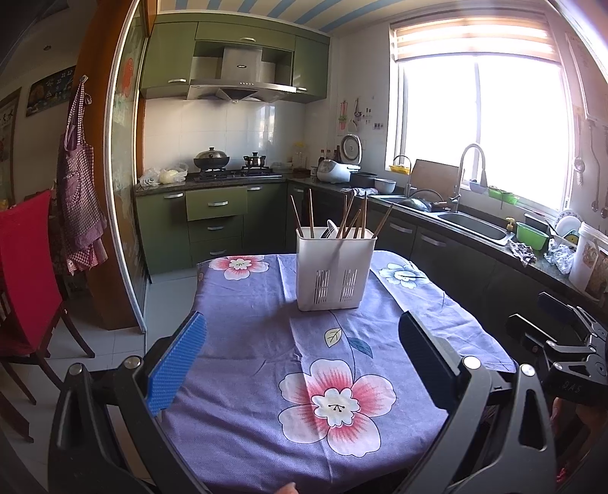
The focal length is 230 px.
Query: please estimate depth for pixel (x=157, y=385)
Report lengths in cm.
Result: 6.2 centimetres.
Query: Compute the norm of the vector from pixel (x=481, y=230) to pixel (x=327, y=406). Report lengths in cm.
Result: 124.0 centimetres.
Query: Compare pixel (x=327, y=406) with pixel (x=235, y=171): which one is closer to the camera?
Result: Pixel (x=327, y=406).
